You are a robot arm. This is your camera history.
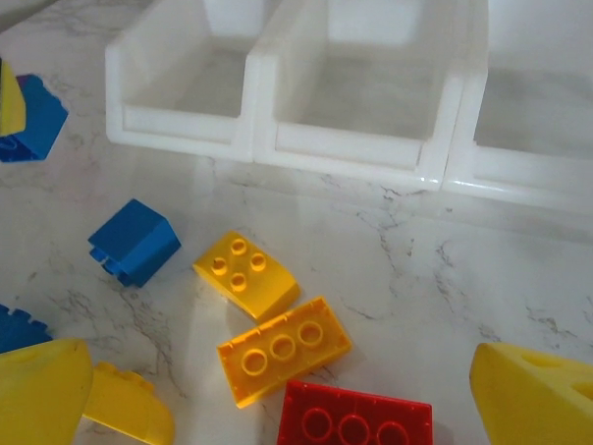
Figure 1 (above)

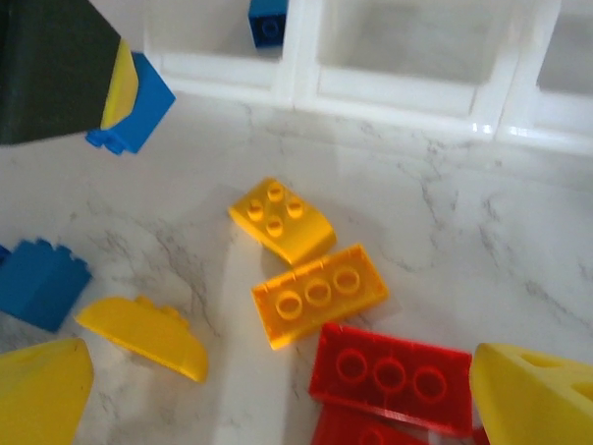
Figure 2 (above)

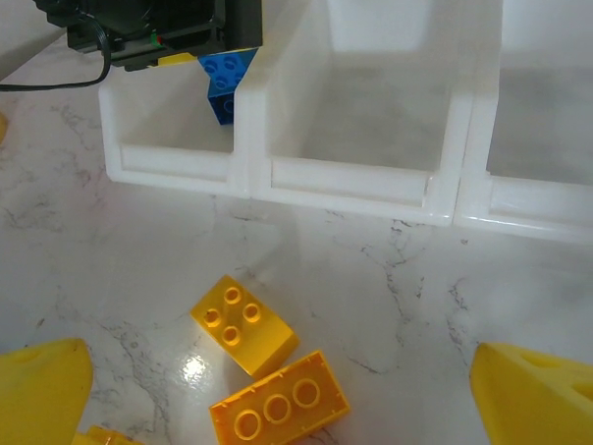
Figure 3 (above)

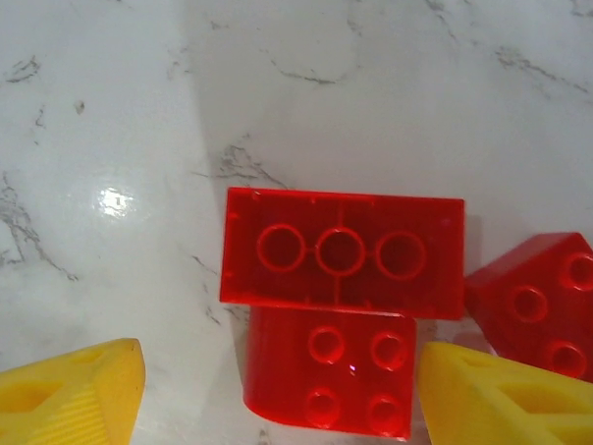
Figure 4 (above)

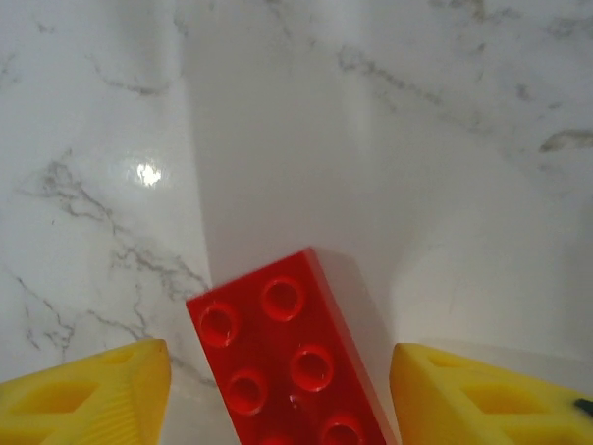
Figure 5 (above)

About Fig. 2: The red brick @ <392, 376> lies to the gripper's right.
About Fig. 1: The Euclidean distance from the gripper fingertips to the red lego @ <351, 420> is 99 millimeters.
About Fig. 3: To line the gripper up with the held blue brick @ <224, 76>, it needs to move 46 millimeters left.
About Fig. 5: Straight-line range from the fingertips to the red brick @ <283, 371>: 8 millimeters.
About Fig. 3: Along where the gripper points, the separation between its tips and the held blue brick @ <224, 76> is 252 millimeters.
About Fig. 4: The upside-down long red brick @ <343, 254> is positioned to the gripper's right.
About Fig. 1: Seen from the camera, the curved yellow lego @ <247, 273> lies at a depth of 220 millimeters.
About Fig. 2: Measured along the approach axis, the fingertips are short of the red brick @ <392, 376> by 50 millimeters.
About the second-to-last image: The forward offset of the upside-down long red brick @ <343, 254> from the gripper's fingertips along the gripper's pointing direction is 21 millimeters.
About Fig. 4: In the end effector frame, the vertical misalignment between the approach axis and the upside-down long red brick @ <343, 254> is 18 millimeters up.
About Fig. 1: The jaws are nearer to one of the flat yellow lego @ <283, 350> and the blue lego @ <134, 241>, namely the flat yellow lego.
